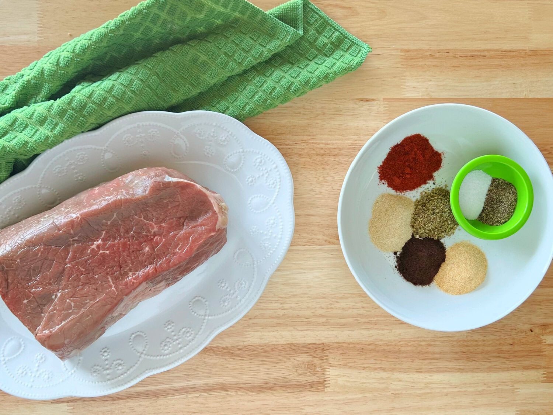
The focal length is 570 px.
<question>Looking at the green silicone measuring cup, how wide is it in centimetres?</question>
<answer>7.1 centimeters wide.</answer>
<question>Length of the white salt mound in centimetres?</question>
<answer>Somewhere around 4.4 centimeters.</answer>
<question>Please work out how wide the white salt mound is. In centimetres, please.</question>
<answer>Looks like 2.3 centimeters.</answer>
